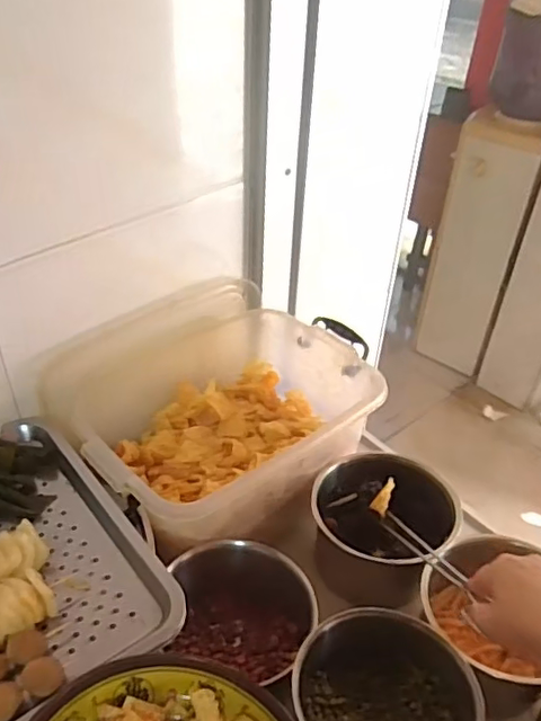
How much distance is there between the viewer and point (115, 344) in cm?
84.3

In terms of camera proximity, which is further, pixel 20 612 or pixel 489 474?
pixel 489 474

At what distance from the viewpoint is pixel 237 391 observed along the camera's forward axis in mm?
954

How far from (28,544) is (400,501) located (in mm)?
506

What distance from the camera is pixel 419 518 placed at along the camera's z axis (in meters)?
0.876

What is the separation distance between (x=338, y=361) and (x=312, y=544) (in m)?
0.250

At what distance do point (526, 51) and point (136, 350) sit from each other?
4.996 feet

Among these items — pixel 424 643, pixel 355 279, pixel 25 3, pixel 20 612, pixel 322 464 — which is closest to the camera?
pixel 20 612

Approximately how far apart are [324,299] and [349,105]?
1.169ft

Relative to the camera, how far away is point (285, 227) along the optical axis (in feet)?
3.038

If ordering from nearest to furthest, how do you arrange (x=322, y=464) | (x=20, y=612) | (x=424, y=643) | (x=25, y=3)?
(x=20, y=612)
(x=25, y=3)
(x=424, y=643)
(x=322, y=464)

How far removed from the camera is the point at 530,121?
6.336 feet

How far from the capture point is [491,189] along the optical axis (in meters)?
2.100

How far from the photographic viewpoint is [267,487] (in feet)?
2.453

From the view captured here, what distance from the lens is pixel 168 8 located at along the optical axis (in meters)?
0.691

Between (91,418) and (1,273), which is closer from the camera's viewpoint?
(1,273)

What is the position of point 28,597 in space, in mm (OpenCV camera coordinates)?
(-219, 214, 551)

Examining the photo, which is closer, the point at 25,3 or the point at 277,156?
the point at 25,3

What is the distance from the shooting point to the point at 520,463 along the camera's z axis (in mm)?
2160

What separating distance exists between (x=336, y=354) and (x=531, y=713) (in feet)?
1.591

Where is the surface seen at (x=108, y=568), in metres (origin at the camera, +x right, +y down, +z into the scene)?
(-0.162, 0.209, 0.619)

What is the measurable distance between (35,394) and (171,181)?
0.303 metres

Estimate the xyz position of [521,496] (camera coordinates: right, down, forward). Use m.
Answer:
(0.819, 0.452, 2.151)
